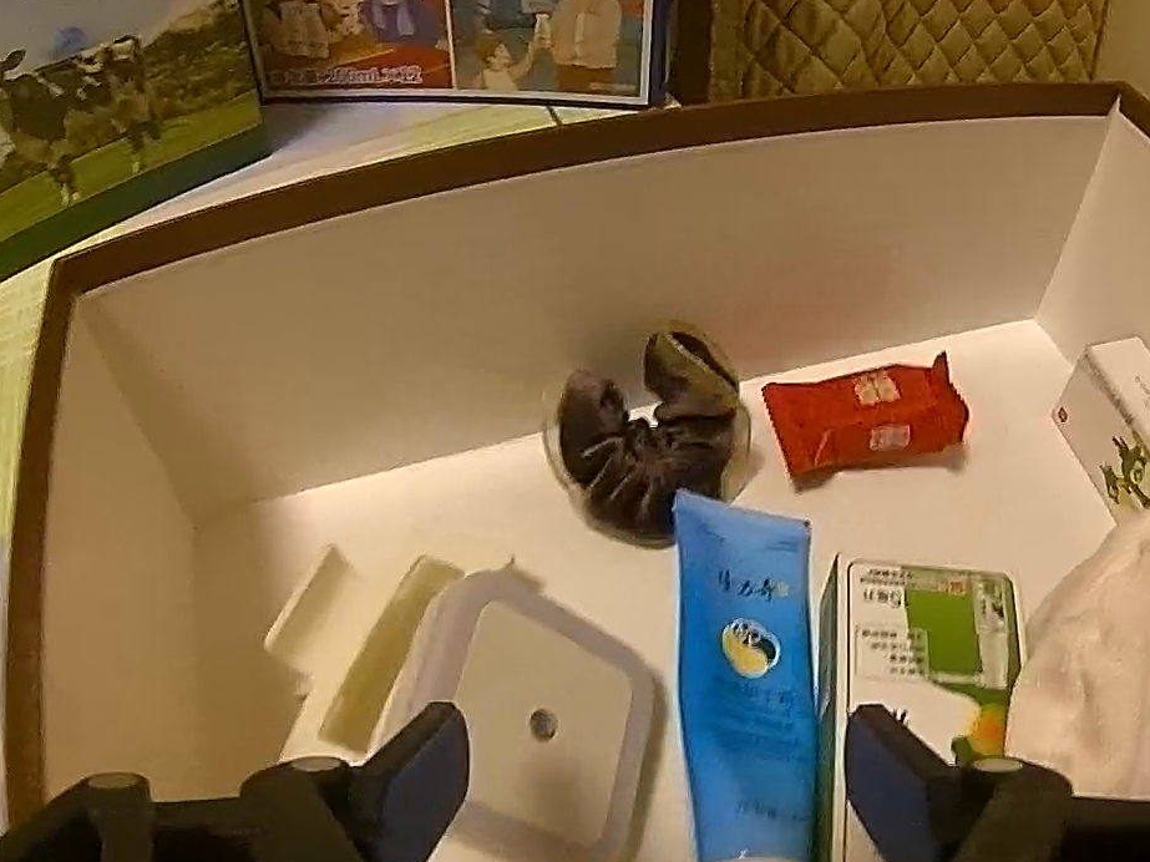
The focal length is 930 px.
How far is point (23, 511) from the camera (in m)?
0.16
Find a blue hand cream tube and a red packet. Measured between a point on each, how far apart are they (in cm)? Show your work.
Blue hand cream tube: pixel (743, 566), depth ≈ 28.1 cm
Red packet: pixel (881, 415), depth ≈ 29.8 cm
Gap in the image plane ≈ 6.7 cm
Depth gap = 29.8 - 28.1 = 1.7 cm
Distance = √(gap in the image plane² + depth gap²) = √(6.7² + 1.7²) = 6.9 cm
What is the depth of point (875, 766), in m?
0.12
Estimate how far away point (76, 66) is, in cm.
31.6
